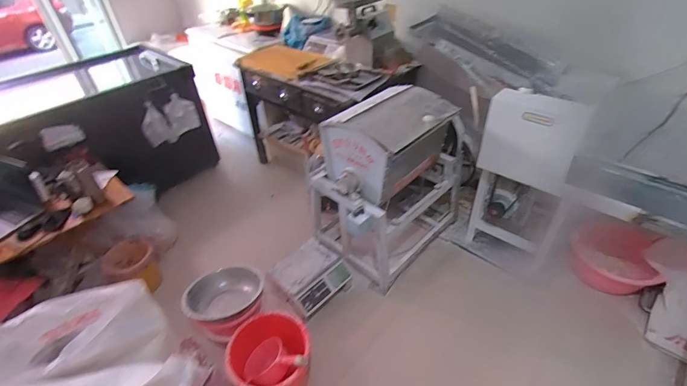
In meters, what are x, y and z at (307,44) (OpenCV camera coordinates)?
(-0.270, -1.119, 2.622)

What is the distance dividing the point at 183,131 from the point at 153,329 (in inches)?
69.69

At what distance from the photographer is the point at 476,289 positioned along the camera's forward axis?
1.964m

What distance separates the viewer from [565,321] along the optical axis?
184.1cm

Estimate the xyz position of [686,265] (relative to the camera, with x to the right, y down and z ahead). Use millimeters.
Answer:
(1648, 346, 1674)

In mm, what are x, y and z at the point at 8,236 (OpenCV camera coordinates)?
(-1356, 177, 1410)

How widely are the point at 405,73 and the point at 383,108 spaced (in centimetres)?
72.0

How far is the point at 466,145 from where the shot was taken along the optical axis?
1.982 meters

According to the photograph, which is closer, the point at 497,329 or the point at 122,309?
the point at 122,309

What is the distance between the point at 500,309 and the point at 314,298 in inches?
40.25

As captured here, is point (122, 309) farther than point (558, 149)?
No

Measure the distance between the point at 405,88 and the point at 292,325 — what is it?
1285 millimetres

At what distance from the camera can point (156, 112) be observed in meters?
2.283

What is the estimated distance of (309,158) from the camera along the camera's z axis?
89.01 inches

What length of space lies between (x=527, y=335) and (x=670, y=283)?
0.729 meters

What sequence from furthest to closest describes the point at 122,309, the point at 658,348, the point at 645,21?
1. the point at 658,348
2. the point at 645,21
3. the point at 122,309

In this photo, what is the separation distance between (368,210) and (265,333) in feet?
2.228

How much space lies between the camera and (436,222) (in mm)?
2167

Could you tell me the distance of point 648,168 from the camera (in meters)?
1.652

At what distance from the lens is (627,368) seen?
1.626m

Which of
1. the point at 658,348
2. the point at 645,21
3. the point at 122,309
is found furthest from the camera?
the point at 658,348

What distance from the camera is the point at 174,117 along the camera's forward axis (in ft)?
8.042
